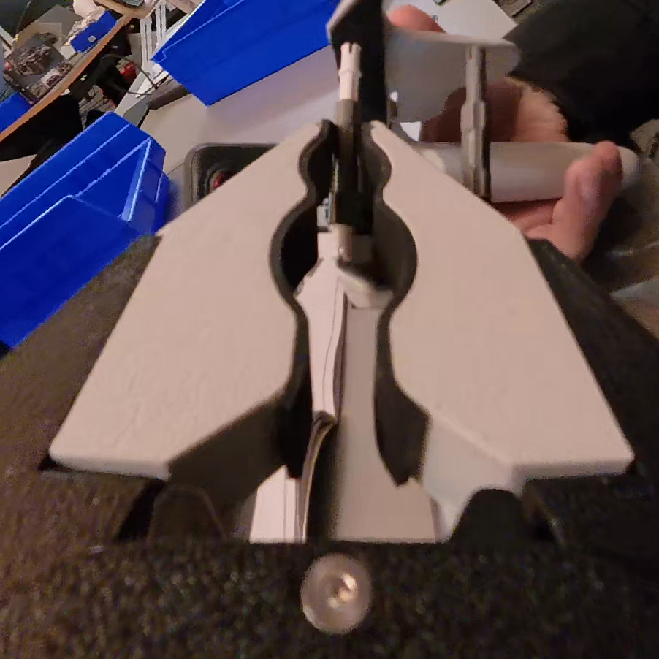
Which is nearer to us in this shot, the point at x=521, y=14 or the point at x=44, y=358?
a: the point at x=521, y=14 b: the point at x=44, y=358
Answer: b
camera to the point at x=123, y=141 distance pls
a: 14.8 inches b: 25.5 inches c: 8.6 inches d: 43.9 inches
Answer: b
The point at x=101, y=56 to the point at x=521, y=14, how far?
a: 421.0 inches b: 121.3 inches c: 226.0 inches d: 784.3 inches
Answer: b
closer one? the point at x=81, y=402 / the point at x=101, y=56
a: the point at x=81, y=402 b: the point at x=101, y=56
Answer: a
Taking 1 inch as the threshold, is the point at x=134, y=408 beyond it from the camera?
a: Yes b: No
Answer: a
How far does the camera sit from the point at x=102, y=17?
a: 299.2 inches b: 136.1 inches c: 657.4 inches d: 1444.9 inches
Answer: b
